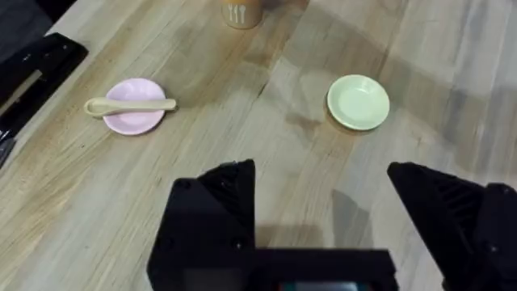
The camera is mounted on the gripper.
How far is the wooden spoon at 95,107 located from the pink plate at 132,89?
4.9 centimetres
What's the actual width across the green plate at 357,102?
7.9 centimetres
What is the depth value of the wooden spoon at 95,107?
36.4 centimetres
